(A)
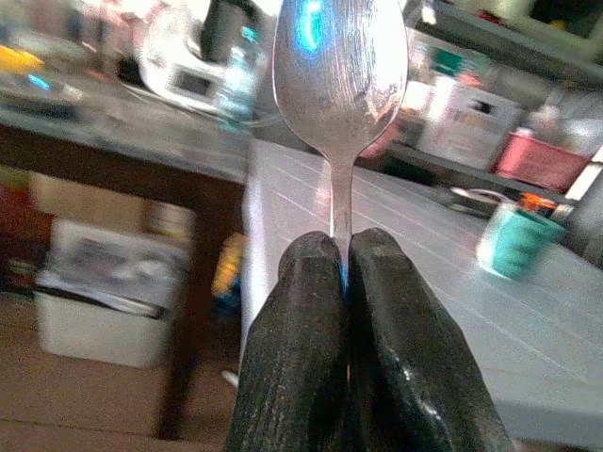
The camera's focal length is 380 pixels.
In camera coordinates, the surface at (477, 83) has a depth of 99 centimetres.
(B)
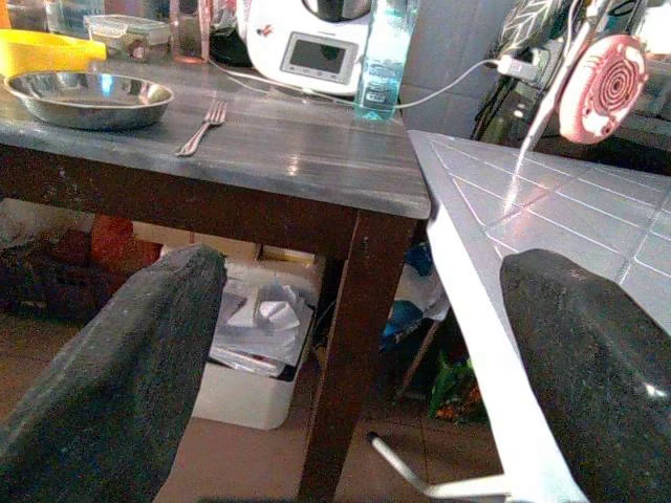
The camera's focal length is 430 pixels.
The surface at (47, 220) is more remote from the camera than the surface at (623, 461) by 99 centimetres.
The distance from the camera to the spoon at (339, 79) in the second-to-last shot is 11 centimetres.
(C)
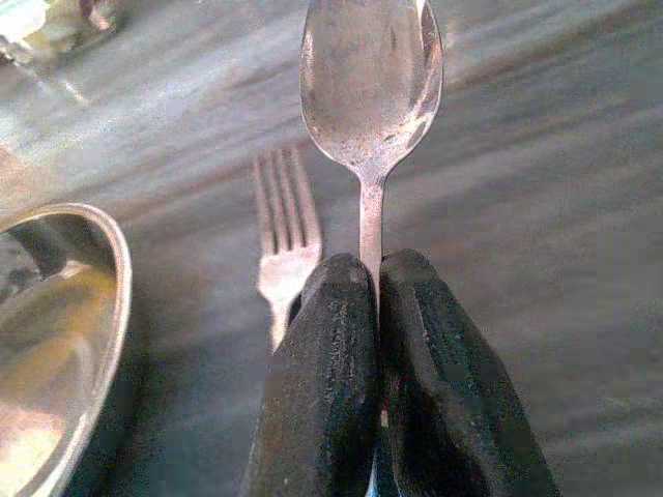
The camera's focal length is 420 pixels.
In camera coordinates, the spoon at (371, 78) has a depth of 11 centimetres.
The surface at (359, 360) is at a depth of 6 centimetres.
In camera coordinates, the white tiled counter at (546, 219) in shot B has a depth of 42 centimetres.
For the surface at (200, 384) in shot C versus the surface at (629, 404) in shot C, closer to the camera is the surface at (629, 404) in shot C.
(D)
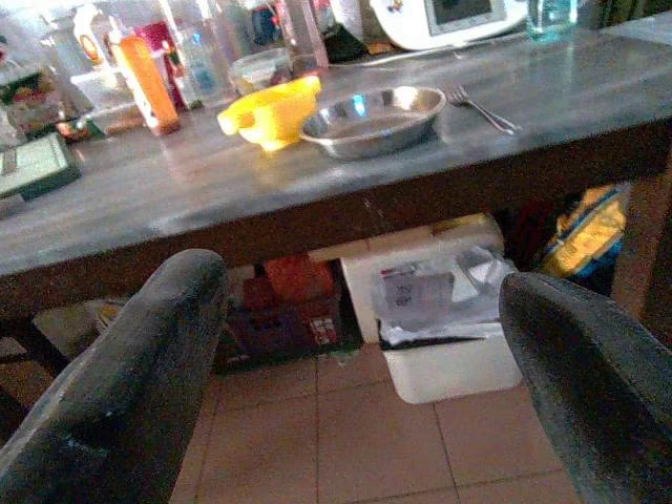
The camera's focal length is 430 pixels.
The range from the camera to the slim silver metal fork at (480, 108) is 46 centimetres.
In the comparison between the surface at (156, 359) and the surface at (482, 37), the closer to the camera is the surface at (156, 359).
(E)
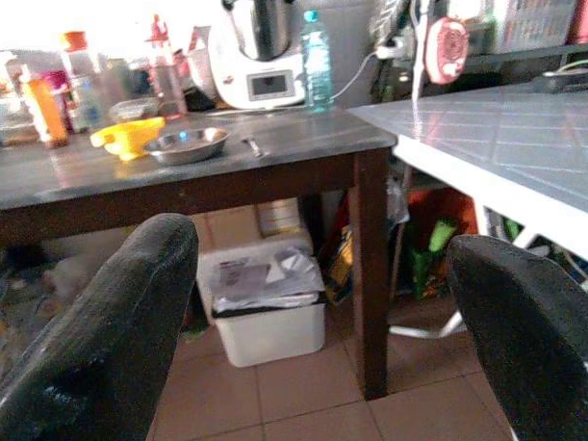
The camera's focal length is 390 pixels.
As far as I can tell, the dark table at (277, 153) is 67 centimetres from the camera.
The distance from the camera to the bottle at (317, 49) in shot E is 89 centimetres.
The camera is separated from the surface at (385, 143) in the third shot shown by 11 centimetres.
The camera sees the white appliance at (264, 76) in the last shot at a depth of 101 centimetres.
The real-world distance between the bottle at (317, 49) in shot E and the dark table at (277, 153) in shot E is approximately 36 centimetres.
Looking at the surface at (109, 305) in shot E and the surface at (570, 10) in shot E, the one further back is the surface at (570, 10) in shot E.
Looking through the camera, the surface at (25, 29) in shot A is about 95 centimetres away.
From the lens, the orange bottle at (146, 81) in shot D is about 67 centimetres away.
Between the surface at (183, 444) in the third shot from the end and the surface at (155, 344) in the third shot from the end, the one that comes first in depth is the surface at (183, 444) in the third shot from the end.
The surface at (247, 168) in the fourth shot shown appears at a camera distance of 48 centimetres.
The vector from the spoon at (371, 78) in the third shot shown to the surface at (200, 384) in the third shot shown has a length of 10 centimetres.
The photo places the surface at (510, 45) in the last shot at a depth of 100 centimetres.
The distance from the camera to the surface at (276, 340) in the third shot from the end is 11 centimetres.
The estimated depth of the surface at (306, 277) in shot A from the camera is 7 centimetres.
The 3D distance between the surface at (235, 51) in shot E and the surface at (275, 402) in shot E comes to 94 centimetres.
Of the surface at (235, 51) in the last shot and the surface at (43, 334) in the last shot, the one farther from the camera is the surface at (235, 51) in the last shot.
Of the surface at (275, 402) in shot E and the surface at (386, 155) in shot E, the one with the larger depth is the surface at (275, 402) in shot E.
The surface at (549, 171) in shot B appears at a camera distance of 60 centimetres.
